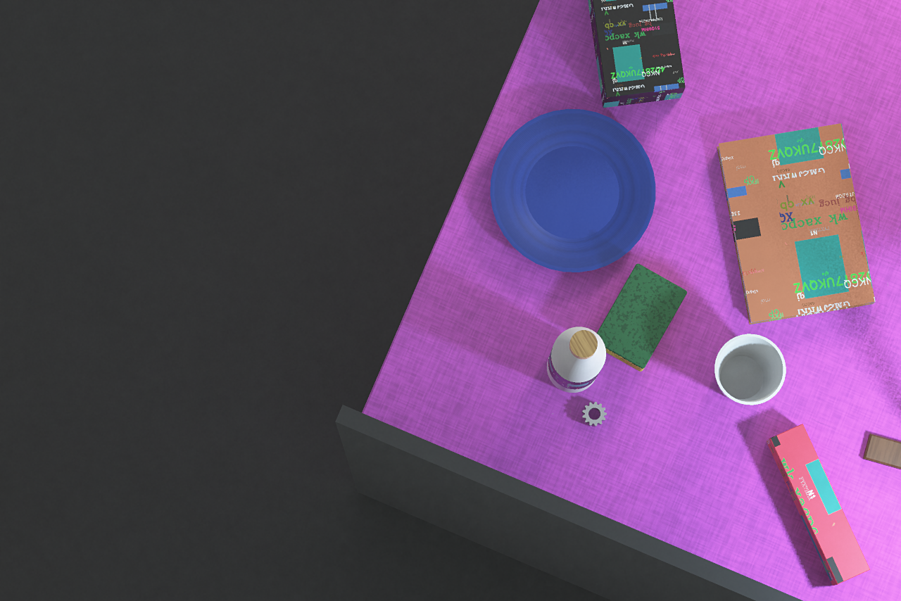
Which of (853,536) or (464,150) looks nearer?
(853,536)

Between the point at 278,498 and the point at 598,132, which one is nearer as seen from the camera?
the point at 598,132

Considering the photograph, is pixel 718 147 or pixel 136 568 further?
pixel 136 568

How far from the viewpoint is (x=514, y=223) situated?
3.376m

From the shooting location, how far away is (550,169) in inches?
133.61

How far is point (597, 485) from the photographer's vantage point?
3350 millimetres

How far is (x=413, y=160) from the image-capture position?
4336 millimetres

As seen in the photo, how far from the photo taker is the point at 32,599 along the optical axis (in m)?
4.244

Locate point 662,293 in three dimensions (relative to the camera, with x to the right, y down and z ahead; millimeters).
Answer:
(243, -8, 3342)

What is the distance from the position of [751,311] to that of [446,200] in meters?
1.046

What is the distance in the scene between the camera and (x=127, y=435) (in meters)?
4.277

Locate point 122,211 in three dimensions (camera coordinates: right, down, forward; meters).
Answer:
(-0.488, -0.132, 4.321)

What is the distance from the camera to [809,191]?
337.6 cm

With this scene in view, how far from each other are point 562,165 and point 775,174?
0.247 m

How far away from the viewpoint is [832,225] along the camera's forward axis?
3371mm

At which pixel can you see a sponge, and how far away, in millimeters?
(640, 317), 3338 millimeters

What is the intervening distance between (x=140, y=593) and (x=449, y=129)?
0.824m

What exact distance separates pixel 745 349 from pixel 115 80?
136.7cm

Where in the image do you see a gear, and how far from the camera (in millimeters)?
(597, 408), 3348 millimeters
